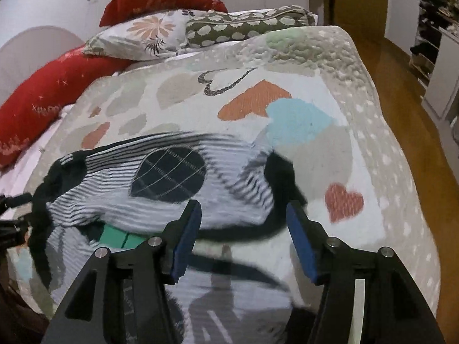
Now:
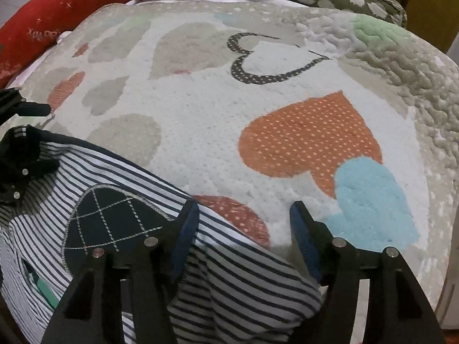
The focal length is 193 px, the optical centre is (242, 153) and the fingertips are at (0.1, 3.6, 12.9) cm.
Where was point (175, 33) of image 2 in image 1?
[165, 84]
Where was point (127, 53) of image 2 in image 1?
[137, 103]
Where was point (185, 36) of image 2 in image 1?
[173, 83]
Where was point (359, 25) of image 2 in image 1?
[269, 40]
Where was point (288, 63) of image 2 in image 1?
[234, 78]
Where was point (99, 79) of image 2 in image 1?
[124, 121]
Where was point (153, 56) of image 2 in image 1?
[157, 99]
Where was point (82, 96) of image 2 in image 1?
[116, 131]
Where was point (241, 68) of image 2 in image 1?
[209, 89]
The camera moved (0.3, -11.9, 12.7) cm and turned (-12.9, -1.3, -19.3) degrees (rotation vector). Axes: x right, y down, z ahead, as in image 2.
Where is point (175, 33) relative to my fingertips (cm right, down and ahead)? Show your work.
Same point in image 1: (165, 84)
Lens distortion: too large to triangulate
Estimated depth ~ 22.4 cm
Right of the camera ~ -9.7 cm
Down from the camera ~ -17.2 cm
Offset = (right, down, depth) - fingertips = (-9.7, -17.2, 22.4) - (0.1, 3.6, 12.9) = (-9.8, -20.8, 9.5) cm
If I closed now, would that point be between the fingertips? no
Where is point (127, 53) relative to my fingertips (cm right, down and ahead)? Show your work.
Same point in image 1: (137, 103)
Lens distortion: too large to triangulate
Estimated depth ~ 21.4 cm
Right of the camera ~ -16.7 cm
Down from the camera ~ -14.6 cm
Offset = (right, down, depth) - fingertips = (-16.7, -14.6, 21.4) - (0.1, 3.6, 12.9) = (-16.8, -18.2, 8.5) cm
If I closed now, would that point be between the fingertips? no
